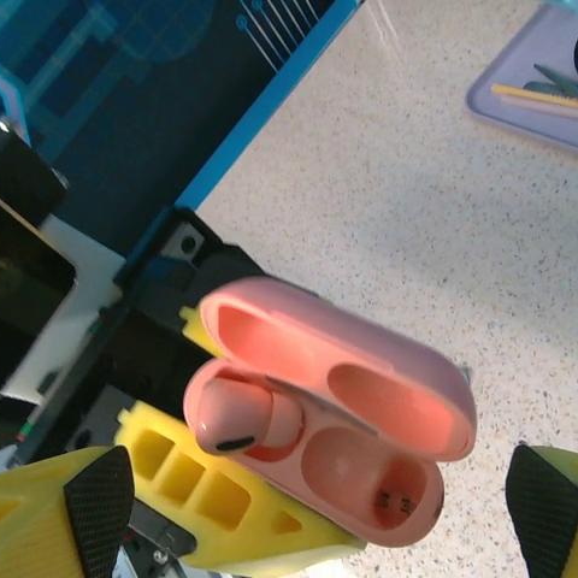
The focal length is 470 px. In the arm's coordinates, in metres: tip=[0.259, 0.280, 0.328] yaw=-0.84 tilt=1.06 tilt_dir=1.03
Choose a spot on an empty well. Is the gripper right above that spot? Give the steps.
Empty well: at (352, 464)
Spot straight below the gripper: (330, 472)
Offset right in the picture ≈ 0.004 m
Offset up in the picture ≈ 0.002 m
Picture right, in the arm's axes = (cos(yaw), sin(yaw)) = (cos(-0.84), sin(-0.84)) = (0.667, -0.745)
Picture up, in the arm's axes = (-sin(yaw), cos(yaw)) = (0.745, 0.667)
Move = offset right * picture right + offset up * picture up = 0.004 * (0.667, -0.745) + 0.002 * (0.745, 0.667) = (0.004, -0.002) m
New position = tip + move = (0.259, 0.280) + (0.004, -0.002) = (0.263, 0.278) m
Length of the move = sqrt(0.004^2 + (-0.002)^2) = 0.004 m
Lined up (within 0.02 m)? 0.004 < 0.02, so yes
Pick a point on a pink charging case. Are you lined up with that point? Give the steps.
Pink charging case: at (334, 422)
Spot straight below the gripper: (330, 472)
Offset right in the picture ≈ 0.002 m
Offset up in the picture ≈ 0.010 m
Picture right, in the arm's axes = (cos(yaw), sin(yaw)) = (cos(-0.84), sin(-0.84)) = (0.667, -0.745)
Picture up, in the arm's axes = (-sin(yaw), cos(yaw)) = (0.745, 0.667)
Move = offset right * picture right + offset up * picture up = 0.002 * (0.667, -0.745) + 0.010 * (0.745, 0.667) = (0.009, 0.005) m
New position = tip + move = (0.259, 0.280) + (0.009, 0.005) = (0.268, 0.285) m
Length of the move = sqrt(0.009^2 + 0.005^2) = 0.010 m
Lined up (within 0.02 m)? 0.010 < 0.02, so yes
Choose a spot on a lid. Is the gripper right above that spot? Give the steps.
Lid: at (340, 361)
Spot straight below the gripper: (330, 472)
Offset right in the picture ≈ 0.012 m
Offset up in the picture ≈ 0.016 m
Picture right, in the arm's axes = (cos(yaw), sin(yaw)) = (cos(-0.84), sin(-0.84)) = (0.667, -0.745)
Picture up, in the arm's axes = (-sin(yaw), cos(yaw)) = (0.745, 0.667)
Move = offset right * picture right + offset up * picture up = 0.012 * (0.667, -0.745) + 0.016 * (0.745, 0.667) = (0.020, 0.002) m
New position = tip + move = (0.259, 0.280) + (0.020, 0.002) = (0.279, 0.282) m
Length of the move = sqrt(0.020^2 + 0.002^2) = 0.02010 m
Lined up (within 0.02 m)? 0.02010 >= 0.02, so no
